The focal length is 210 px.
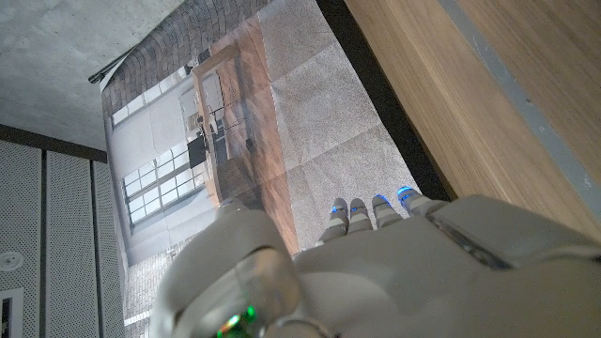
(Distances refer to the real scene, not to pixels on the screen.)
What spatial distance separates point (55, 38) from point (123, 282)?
36.15 inches

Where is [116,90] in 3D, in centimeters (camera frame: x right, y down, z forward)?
(-66.3, -29.4, 74.8)

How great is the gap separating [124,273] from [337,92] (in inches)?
28.34

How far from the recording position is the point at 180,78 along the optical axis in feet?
2.153

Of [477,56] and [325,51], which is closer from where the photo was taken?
[477,56]

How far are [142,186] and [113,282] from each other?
79.8 centimetres

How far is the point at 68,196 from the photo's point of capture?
3.572 ft

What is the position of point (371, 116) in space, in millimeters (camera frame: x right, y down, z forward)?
(151, -124, 450)

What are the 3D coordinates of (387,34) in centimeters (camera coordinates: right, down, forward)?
(16.8, -26.1, 40.7)

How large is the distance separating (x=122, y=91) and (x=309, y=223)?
804 millimetres

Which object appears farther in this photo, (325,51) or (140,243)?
(140,243)

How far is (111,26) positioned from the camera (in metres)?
0.811

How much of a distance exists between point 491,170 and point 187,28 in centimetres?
88.4

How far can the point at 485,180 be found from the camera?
291mm

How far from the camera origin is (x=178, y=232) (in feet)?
1.790

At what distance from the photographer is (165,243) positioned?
1.810 ft

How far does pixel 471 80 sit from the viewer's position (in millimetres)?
243

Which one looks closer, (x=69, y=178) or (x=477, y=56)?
(x=477, y=56)

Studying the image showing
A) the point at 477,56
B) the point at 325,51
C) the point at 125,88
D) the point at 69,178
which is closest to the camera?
the point at 477,56

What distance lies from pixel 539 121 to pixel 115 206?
0.910 metres

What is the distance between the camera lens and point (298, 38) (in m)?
0.545

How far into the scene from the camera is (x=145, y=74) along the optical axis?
0.716 meters

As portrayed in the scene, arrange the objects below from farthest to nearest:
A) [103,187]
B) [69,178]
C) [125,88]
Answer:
[103,187] → [69,178] → [125,88]
